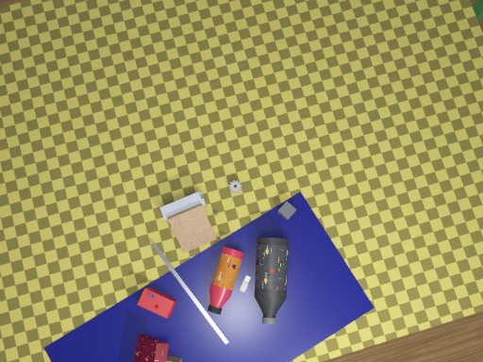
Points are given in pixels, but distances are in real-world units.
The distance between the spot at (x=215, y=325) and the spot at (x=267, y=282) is 15.4cm.
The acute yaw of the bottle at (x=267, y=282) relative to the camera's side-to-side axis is 87°.
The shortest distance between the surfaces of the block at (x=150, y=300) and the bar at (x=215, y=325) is 2.9cm.
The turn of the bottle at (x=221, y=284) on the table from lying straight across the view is 72°.
